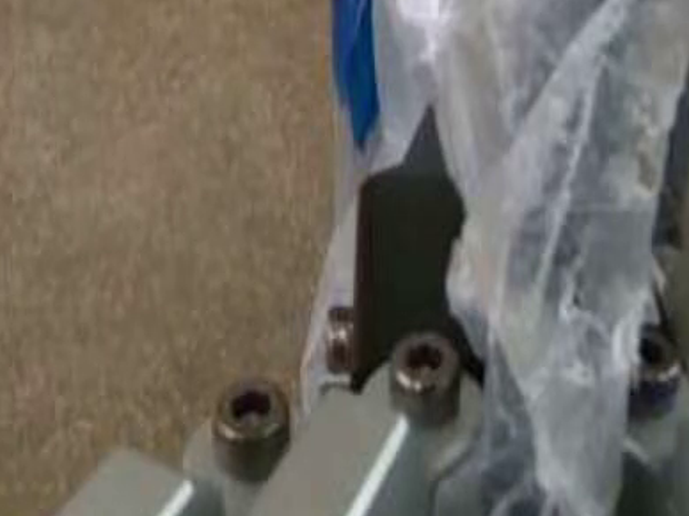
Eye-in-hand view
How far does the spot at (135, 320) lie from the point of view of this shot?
Around 44.1 cm.
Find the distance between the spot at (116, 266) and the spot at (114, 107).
It comes to 7.4 cm.
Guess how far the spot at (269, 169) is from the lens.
That's 48.4 cm.
